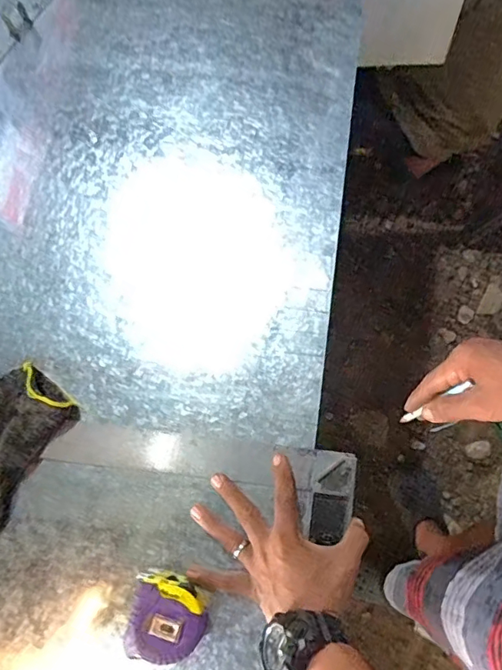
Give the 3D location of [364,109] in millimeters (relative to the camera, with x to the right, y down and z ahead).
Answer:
(267, -503, 1221)

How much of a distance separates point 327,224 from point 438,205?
1.02m

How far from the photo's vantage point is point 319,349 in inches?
21.41

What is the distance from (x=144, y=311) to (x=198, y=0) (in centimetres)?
41.9

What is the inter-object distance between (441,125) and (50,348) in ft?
3.43

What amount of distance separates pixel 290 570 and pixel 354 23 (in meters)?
0.66

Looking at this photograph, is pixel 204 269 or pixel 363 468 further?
pixel 363 468

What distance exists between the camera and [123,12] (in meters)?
0.72

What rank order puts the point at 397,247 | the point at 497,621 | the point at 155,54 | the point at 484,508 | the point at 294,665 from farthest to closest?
the point at 397,247 → the point at 484,508 → the point at 155,54 → the point at 497,621 → the point at 294,665

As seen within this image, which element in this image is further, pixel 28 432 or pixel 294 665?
pixel 28 432

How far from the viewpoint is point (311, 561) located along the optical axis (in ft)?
1.39

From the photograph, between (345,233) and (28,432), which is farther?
(345,233)

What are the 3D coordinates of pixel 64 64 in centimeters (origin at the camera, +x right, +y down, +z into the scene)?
(-22.6, -32.6, 70.5)

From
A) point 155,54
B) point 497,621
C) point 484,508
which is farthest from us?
point 484,508

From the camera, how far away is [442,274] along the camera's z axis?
1416mm

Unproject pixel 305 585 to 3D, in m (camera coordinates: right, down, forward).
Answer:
(0.048, 0.220, 0.404)

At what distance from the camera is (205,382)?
0.54 meters

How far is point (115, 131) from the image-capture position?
2.164ft

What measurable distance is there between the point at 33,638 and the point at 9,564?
0.251ft

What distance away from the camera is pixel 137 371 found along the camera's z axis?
0.55 metres

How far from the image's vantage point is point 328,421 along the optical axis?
1.28m

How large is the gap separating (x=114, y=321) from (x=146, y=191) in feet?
0.54

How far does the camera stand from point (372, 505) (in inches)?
46.64
